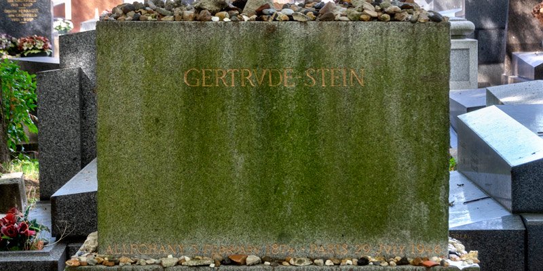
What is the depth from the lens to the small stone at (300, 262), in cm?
369.9
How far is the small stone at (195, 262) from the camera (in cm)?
370.3
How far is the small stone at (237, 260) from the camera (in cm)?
370.3
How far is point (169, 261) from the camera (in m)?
3.701
